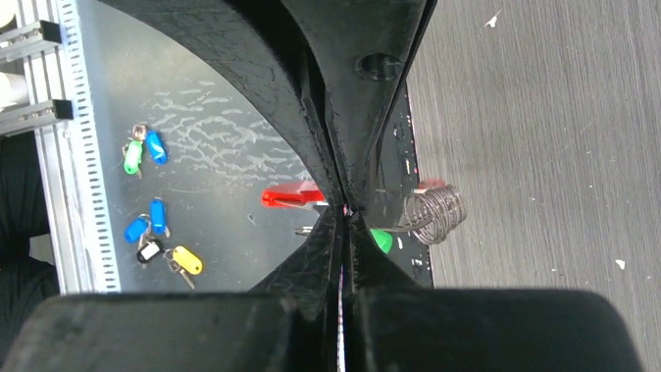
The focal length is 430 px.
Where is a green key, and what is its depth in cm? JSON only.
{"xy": [132, 149], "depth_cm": 59.5}
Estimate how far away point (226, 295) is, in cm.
3.4
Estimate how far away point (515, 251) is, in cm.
45.5
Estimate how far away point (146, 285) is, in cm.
61.4
